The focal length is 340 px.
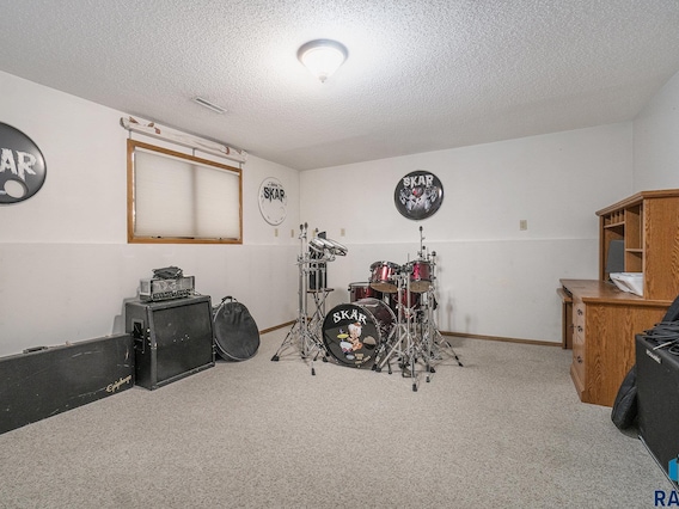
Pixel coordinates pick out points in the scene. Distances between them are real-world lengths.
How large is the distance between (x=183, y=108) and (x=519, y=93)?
2893 mm

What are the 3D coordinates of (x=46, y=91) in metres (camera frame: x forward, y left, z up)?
(2.53, 2.30, 1.28)

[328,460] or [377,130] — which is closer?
[328,460]

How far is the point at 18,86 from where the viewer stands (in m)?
2.39

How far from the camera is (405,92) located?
276 cm

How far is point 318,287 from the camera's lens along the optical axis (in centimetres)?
388

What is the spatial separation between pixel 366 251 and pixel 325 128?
6.66ft

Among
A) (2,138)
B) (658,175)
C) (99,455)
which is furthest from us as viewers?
(658,175)

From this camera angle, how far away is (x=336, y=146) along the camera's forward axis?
4.19m

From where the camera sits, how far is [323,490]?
1.57m

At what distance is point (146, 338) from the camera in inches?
107

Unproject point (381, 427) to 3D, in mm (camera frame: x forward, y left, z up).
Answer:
(2149, -265, -1096)

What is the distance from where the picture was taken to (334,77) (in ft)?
8.13

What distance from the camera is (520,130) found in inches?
150

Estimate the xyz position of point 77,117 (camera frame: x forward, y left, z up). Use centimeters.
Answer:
(272, 220, 114)

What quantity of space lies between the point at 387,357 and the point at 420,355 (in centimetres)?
47

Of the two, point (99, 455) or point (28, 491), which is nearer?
point (28, 491)

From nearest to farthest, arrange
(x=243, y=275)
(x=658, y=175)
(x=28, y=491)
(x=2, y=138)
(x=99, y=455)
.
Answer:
(x=28, y=491)
(x=99, y=455)
(x=2, y=138)
(x=658, y=175)
(x=243, y=275)

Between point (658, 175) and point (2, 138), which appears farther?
point (658, 175)

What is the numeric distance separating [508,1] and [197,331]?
330cm

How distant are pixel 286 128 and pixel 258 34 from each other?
1.56m

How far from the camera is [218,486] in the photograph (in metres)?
1.58

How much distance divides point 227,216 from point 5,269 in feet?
7.12
